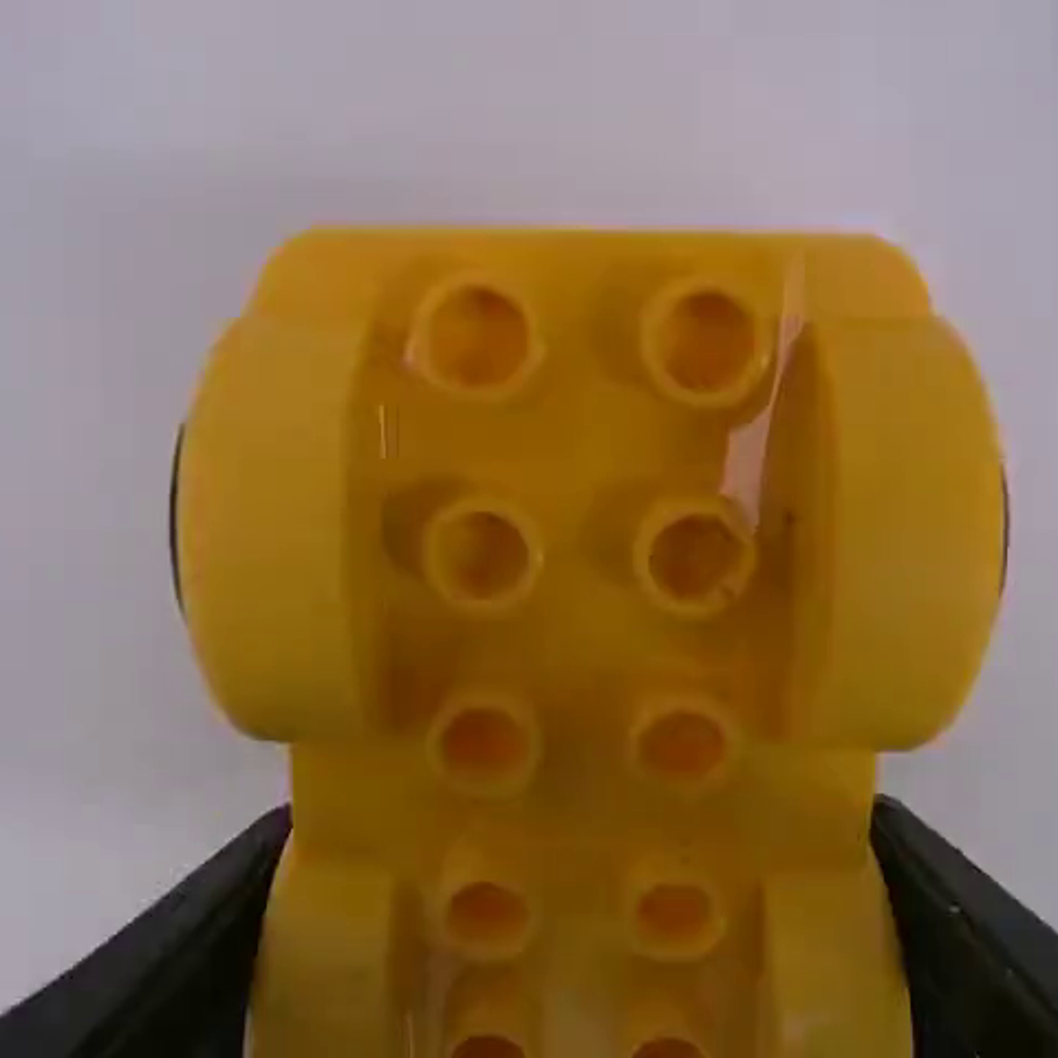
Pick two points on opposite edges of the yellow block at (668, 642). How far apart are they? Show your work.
Real size ~ 5.9 cm
Edges: (195, 642), (986, 642)
Size in the image = 986 - 195 = 791 px
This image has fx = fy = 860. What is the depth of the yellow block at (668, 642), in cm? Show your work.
Distance = focal length * real size / size in the image = 860 * 5.9 / 791 = 6.4 cm
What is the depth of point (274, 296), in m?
0.068
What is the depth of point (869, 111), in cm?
11.4
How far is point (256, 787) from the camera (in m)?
0.145
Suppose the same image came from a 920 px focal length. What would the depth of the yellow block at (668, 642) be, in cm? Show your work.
Distance = focal length * real size / size in the image = 920 * 5.9 / 791 = 6.9 cm
